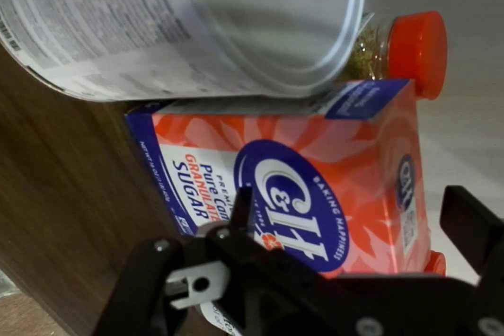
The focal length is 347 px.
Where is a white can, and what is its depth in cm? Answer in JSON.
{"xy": [160, 47], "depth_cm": 10.6}
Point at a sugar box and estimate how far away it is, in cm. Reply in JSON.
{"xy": [307, 179], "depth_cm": 14.5}
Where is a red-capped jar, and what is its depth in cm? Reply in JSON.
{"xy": [416, 52], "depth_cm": 20.7}
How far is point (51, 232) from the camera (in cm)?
19.3
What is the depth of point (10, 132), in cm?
17.4
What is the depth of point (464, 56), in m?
0.39
